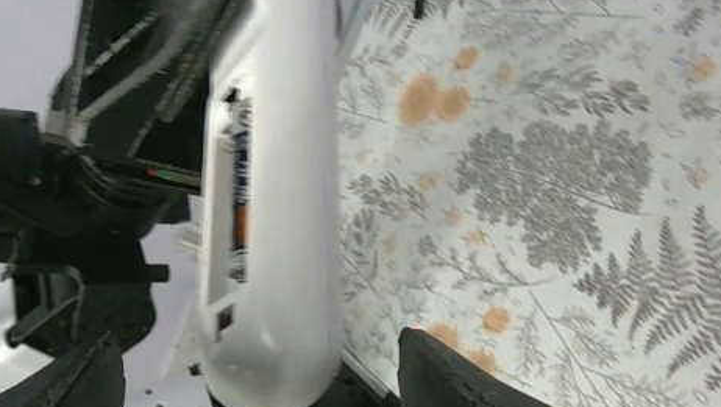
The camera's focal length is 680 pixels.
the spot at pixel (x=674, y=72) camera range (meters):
0.46
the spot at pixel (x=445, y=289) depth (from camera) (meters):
0.55
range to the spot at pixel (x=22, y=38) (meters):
0.61
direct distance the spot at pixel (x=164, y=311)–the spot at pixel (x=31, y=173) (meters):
0.56
